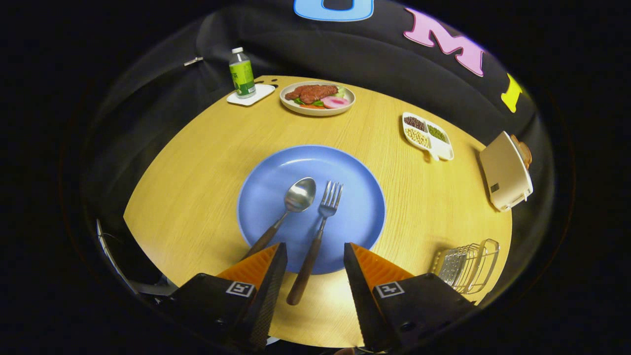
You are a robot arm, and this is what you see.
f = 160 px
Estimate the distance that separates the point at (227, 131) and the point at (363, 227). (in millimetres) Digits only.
358
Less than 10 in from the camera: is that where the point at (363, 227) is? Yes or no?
Yes.
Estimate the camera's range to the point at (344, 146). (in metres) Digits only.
0.301
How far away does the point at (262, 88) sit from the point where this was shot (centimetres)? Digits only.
41.6
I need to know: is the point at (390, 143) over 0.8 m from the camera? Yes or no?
No.
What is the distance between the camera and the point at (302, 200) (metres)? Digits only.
0.216
